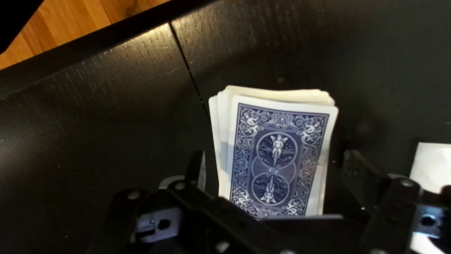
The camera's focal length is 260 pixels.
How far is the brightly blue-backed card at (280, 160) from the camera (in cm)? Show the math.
Real size ≈ 6.6 cm
Edges: (227, 153), (325, 166)
Size in pixels = √((325 - 227)² + (166 - 153)²) = 99 px
Depth = focal length · real size / size in pixels = 260 · 6.6 / 99 = 17.3 cm
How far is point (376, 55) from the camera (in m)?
0.143
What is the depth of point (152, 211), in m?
0.109
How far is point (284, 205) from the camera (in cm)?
18.7
